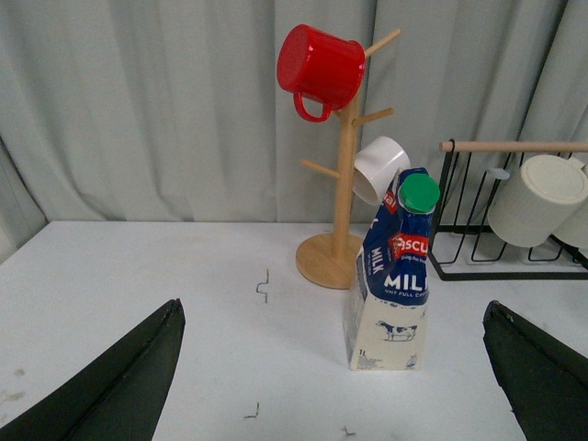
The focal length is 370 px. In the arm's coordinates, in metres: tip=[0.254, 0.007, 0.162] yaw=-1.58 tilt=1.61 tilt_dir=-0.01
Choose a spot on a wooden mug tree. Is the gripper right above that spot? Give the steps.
Wooden mug tree: at (325, 256)
Going straight down, the gripper lands: below the picture
Error right in the picture ~ 0.042 m
Error up in the picture ~ 0.366 m
Picture right, in the arm's axes = (cos(yaw), sin(yaw)) = (cos(-1.58), sin(-1.58)) = (-0.009, -1.000)
Picture up, in the arm's axes = (-sin(yaw), cos(yaw)) = (1.000, -0.009)
Move = error right * picture right + error up * picture up = 0.042 * (-0.009, -1.000) + 0.366 * (1.000, -0.009) = (0.366, -0.045) m
Goal = tip + move = (0.254, 0.007) + (0.366, -0.045) = (0.620, -0.038) m
Distance to move = sqrt(0.366**2 + (-0.045)**2) = 0.369 m
Lined up (within 0.02 m)? 0.369 >= 0.02, so no
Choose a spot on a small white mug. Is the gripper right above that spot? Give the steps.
Small white mug: at (546, 190)
Going straight down, the gripper lands: below the picture
Error right in the picture ~ 0.278 m
Error up in the picture ~ 0.302 m
Picture right, in the arm's axes = (cos(yaw), sin(yaw)) = (cos(-1.58), sin(-1.58)) = (-0.009, -1.000)
Picture up, in the arm's axes = (-sin(yaw), cos(yaw)) = (1.000, -0.009)
Move = error right * picture right + error up * picture up = 0.278 * (-0.009, -1.000) + 0.302 * (1.000, -0.009) = (0.299, -0.281) m
Goal = tip + move = (0.254, 0.007) + (0.299, -0.281) = (0.553, -0.274) m
Distance to move = sqrt(0.299**2 + (-0.281)**2) = 0.410 m
Lined up (within 0.02 m)? 0.410 >= 0.02, so no
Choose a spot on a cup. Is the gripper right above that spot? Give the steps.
Cup: at (322, 66)
Going straight down, the gripper lands: below the picture
Error right in the picture ~ 0.017 m
Error up in the picture ~ 0.302 m
Picture right, in the arm's axes = (cos(yaw), sin(yaw)) = (cos(-1.58), sin(-1.58)) = (-0.009, -1.000)
Picture up, in the arm's axes = (-sin(yaw), cos(yaw)) = (1.000, -0.009)
Move = error right * picture right + error up * picture up = 0.017 * (-0.009, -1.000) + 0.302 * (1.000, -0.009) = (0.302, -0.020) m
Goal = tip + move = (0.254, 0.007) + (0.302, -0.020) = (0.556, -0.013) m
Distance to move = sqrt(0.302**2 + (-0.020)**2) = 0.303 m
Lined up (within 0.02 m)? 0.303 >= 0.02, so no
